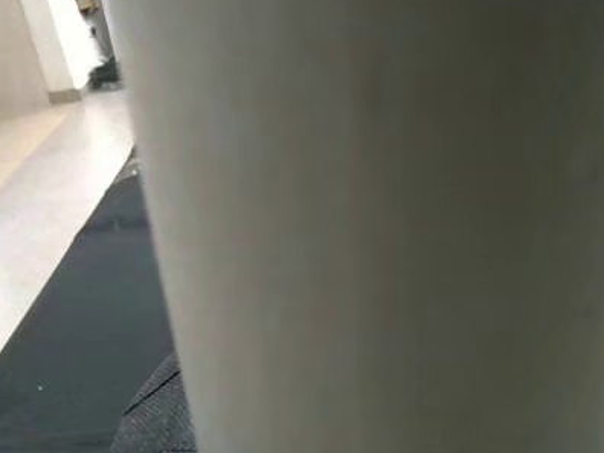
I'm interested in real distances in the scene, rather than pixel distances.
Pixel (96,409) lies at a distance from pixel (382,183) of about 0.31 meters.
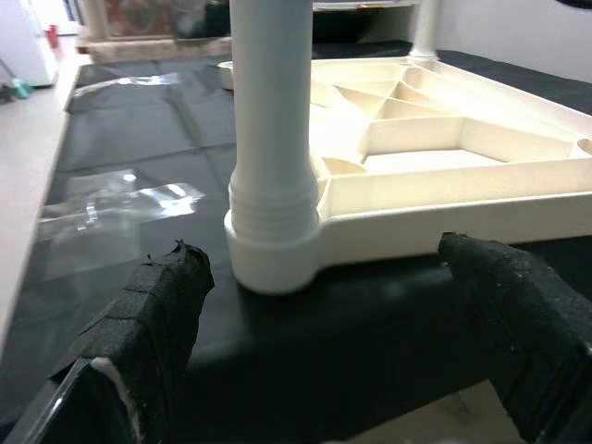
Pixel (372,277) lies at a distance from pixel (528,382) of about 0.16 meters.
